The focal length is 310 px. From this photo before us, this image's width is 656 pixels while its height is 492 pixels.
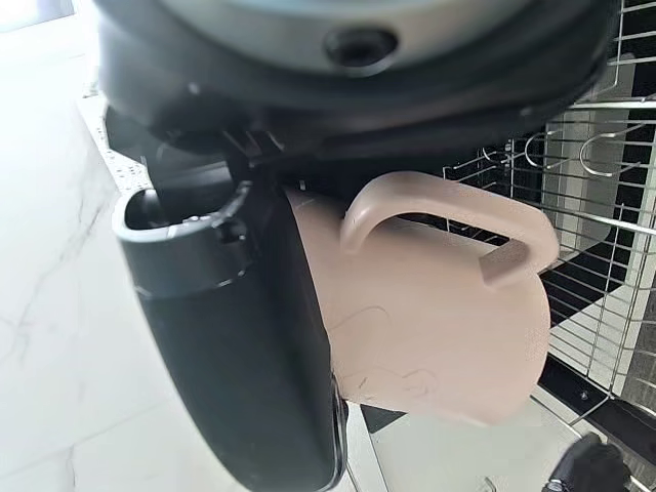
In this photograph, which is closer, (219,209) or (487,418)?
(219,209)

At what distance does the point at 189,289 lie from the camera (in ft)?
0.170

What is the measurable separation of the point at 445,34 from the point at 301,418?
72mm

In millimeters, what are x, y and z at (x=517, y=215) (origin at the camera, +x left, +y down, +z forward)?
(-59, -13, 96)

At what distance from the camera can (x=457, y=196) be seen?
87mm

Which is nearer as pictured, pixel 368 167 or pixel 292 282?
pixel 292 282

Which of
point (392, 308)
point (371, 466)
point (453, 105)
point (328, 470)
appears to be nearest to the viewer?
point (453, 105)

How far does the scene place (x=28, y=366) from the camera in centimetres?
50.6

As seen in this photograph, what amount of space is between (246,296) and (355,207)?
4.5cm

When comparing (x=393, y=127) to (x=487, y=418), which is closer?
(x=393, y=127)

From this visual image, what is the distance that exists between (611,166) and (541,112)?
1.673ft

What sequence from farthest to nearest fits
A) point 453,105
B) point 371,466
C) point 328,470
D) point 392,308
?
point 371,466, point 392,308, point 328,470, point 453,105

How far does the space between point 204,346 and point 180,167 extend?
0.032 m

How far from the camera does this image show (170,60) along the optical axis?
4.4cm

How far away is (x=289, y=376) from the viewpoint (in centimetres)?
6.2

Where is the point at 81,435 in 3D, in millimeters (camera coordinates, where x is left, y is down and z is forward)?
(423, 305, 525)

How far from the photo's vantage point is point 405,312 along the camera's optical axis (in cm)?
10.3

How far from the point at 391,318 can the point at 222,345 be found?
0.200 ft

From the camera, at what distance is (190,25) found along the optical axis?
0.041 m

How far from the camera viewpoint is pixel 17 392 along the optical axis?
0.494 metres

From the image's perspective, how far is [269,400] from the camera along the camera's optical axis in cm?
6.2

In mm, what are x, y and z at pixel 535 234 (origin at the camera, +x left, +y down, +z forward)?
(-66, -7, 98)

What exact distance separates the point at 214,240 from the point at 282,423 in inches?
1.60
